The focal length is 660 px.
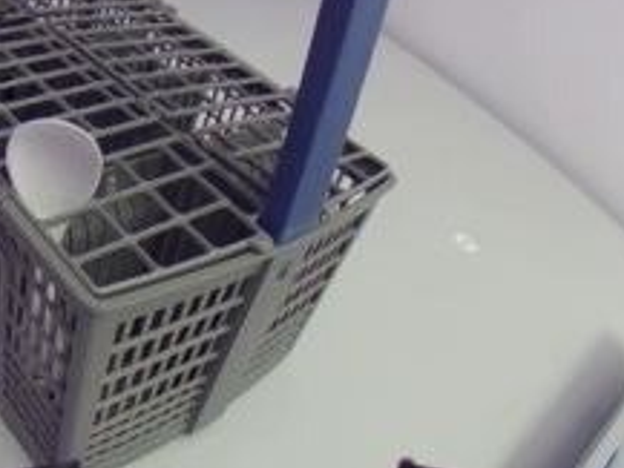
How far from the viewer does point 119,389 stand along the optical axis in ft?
0.657

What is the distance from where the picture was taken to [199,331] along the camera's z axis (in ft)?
0.690

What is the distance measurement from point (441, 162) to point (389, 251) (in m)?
0.170

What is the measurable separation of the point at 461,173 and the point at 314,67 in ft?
1.395

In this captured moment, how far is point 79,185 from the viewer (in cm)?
17.6

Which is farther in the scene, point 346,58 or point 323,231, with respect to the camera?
point 323,231

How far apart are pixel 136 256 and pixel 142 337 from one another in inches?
0.99

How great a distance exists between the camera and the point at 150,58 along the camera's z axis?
0.270 metres

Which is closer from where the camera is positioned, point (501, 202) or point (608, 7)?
point (501, 202)

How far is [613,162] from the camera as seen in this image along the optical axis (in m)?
0.658

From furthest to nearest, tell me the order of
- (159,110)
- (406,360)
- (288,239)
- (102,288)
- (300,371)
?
(406,360) → (300,371) → (159,110) → (288,239) → (102,288)

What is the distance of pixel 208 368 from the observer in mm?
237

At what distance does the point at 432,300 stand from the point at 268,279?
229 millimetres

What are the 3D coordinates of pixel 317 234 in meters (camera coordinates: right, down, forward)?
(0.002, 0.000, 0.216)

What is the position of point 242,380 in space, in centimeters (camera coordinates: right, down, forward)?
(-3.0, 6.4, 27.8)

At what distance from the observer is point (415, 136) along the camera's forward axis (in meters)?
0.601

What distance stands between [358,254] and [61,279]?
27.8 cm

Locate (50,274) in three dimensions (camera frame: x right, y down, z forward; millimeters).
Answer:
(-70, 10, 166)

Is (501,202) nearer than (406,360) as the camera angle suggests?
No

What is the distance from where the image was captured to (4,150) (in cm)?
19.4

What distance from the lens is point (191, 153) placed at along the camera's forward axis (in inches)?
8.68

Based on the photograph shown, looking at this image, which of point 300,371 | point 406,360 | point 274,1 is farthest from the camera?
point 274,1

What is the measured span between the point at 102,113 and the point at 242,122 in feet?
0.176
